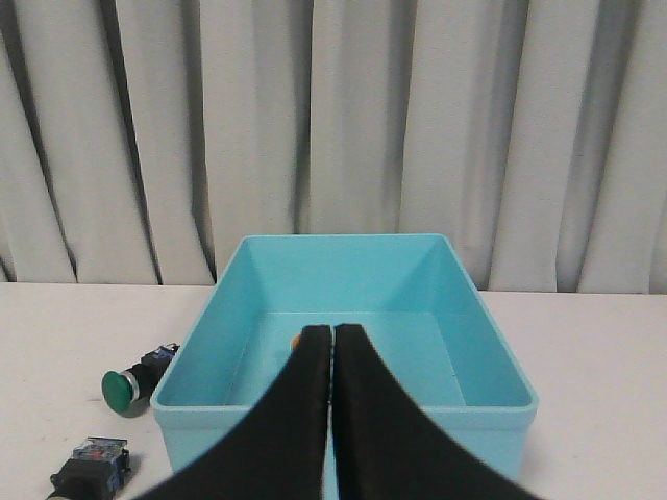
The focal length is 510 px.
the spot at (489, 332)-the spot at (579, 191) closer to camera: The spot at (489, 332).
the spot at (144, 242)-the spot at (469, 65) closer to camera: The spot at (469, 65).
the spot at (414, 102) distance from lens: 0.574 m.
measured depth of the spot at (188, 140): 0.639 m.
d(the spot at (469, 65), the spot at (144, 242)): 0.460 m.
